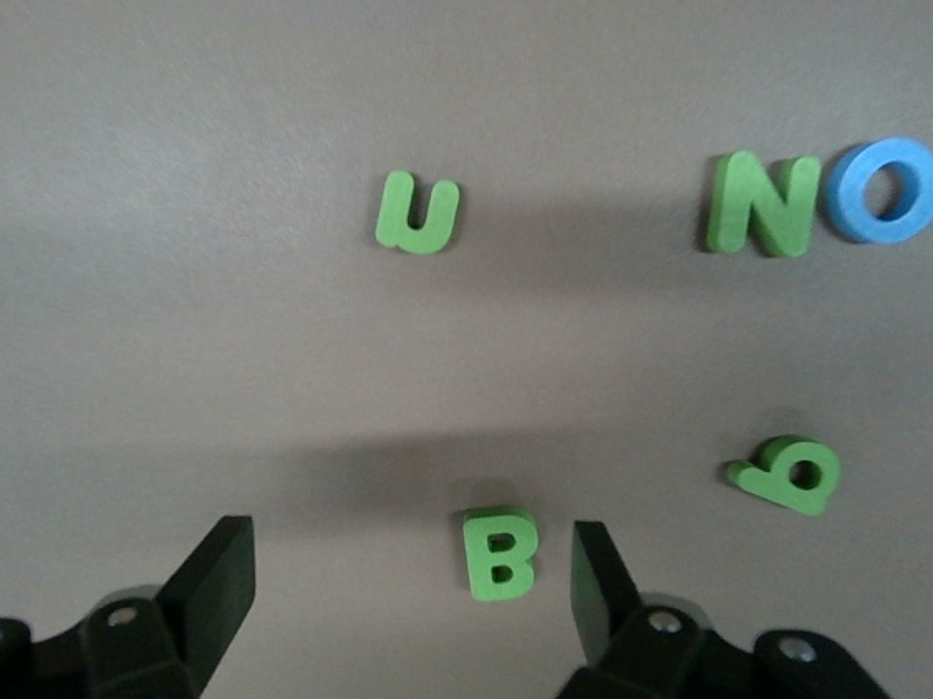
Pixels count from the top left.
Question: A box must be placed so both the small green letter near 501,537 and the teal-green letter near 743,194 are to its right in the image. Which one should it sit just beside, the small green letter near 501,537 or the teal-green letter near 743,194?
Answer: the small green letter

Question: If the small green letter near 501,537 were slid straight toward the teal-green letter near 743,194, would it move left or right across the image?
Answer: right

